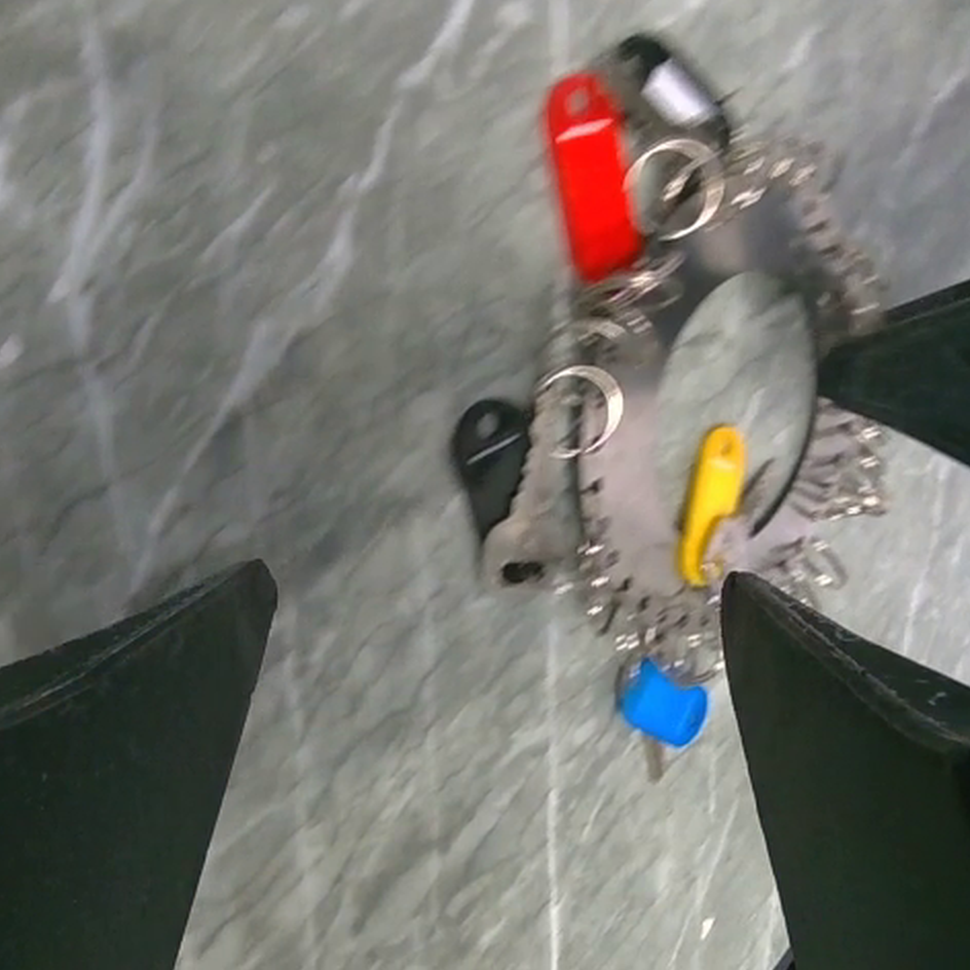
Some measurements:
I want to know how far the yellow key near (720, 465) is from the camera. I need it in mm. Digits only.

242

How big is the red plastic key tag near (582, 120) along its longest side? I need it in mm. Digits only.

45

